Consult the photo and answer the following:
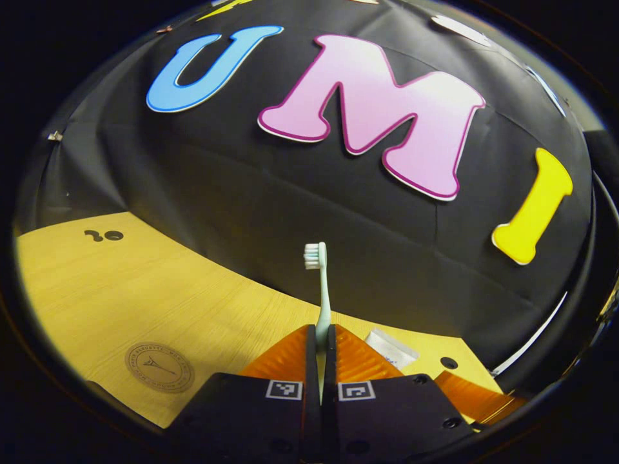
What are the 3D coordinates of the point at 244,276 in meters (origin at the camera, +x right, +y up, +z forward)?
(-0.159, -0.120, 0.471)

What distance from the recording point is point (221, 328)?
0.286 m

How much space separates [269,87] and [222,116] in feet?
0.339

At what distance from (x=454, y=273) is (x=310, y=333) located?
37.5 centimetres

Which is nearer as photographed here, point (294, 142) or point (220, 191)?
point (294, 142)

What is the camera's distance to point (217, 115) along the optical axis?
30.0cm

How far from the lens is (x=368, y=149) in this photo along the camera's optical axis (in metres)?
0.292

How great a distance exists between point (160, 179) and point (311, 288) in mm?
465

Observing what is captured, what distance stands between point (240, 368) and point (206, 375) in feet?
0.180

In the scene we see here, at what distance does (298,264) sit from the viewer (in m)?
0.405

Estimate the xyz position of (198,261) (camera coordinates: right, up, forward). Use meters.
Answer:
(-0.275, -0.081, 0.456)

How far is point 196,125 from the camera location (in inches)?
12.33

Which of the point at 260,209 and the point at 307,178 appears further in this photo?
the point at 260,209

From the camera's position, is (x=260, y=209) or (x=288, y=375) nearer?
(x=288, y=375)

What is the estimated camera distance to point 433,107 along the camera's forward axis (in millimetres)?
246

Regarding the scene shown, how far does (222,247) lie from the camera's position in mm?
437

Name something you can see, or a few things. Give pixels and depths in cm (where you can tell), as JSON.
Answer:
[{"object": "counter", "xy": [182, 303], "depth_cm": 29.8}, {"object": "toothpaste", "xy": [389, 348]}, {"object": "toothbrush", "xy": [324, 305], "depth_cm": 14.2}]

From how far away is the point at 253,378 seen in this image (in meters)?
0.063
